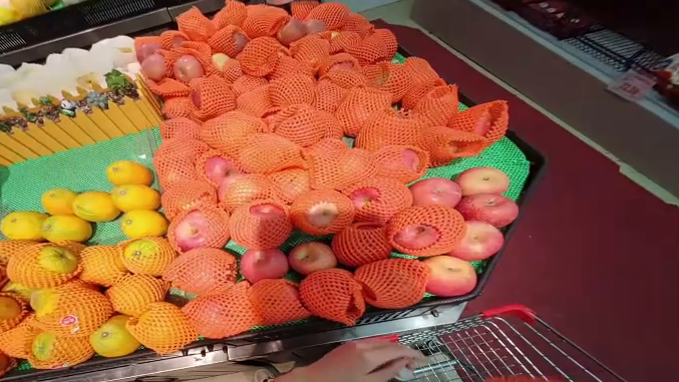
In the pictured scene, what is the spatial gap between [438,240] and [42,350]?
62.4 centimetres

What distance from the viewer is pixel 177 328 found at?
1.251 ft

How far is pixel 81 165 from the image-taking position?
661 mm

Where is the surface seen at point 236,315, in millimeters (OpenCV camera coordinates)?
(-142, 237, 407)

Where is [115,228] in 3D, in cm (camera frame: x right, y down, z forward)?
(-44.7, 8.9, 55.2)

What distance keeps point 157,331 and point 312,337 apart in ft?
1.186

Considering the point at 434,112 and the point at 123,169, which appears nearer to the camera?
the point at 123,169

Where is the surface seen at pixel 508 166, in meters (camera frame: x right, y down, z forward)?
(0.311, -0.051, 0.753)

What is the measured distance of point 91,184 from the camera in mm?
651

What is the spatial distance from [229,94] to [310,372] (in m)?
0.693

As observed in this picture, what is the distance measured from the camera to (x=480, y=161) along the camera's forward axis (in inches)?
29.70

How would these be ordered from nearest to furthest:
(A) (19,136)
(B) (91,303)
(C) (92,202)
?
(B) (91,303)
(C) (92,202)
(A) (19,136)

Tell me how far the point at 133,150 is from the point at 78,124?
127 millimetres

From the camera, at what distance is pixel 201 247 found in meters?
0.459

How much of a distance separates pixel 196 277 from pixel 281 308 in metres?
0.139

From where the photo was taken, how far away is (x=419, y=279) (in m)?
0.465

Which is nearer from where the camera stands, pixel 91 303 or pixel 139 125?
pixel 91 303

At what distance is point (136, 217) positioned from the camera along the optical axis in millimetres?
505

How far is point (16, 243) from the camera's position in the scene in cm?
43.7

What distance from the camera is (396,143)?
0.645 meters

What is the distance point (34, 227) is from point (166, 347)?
39.6 centimetres

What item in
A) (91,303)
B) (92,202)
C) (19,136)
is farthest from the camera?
(19,136)

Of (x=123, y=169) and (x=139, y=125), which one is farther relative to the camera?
(x=139, y=125)
